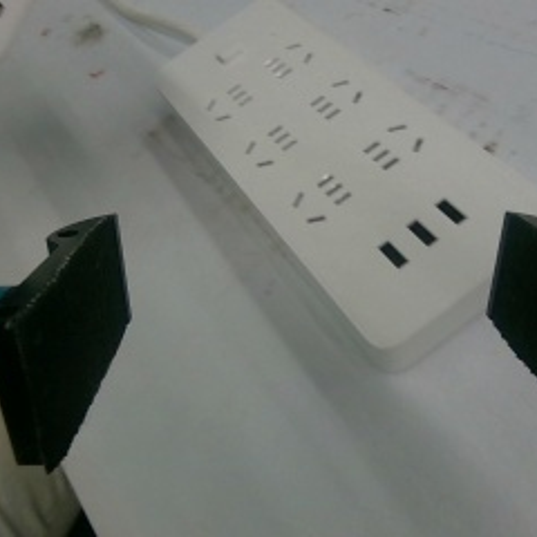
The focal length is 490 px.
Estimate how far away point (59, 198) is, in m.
0.303
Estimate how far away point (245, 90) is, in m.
0.254
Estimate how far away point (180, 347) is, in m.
0.228
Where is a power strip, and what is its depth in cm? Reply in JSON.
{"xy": [345, 168], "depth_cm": 21.1}
